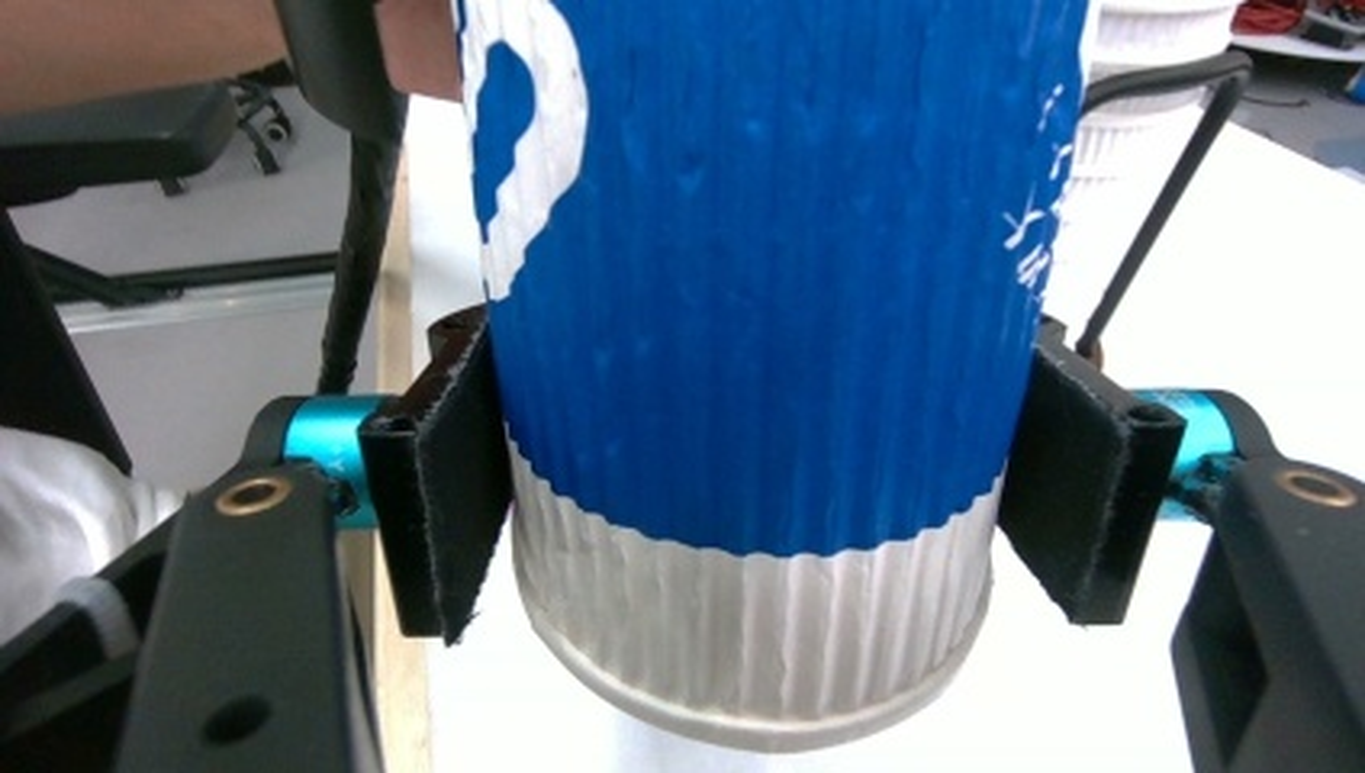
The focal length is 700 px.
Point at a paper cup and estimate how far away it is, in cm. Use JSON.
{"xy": [771, 169], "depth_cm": 5.8}
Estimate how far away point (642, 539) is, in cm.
7.7
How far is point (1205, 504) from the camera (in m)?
0.08
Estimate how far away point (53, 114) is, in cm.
33.0
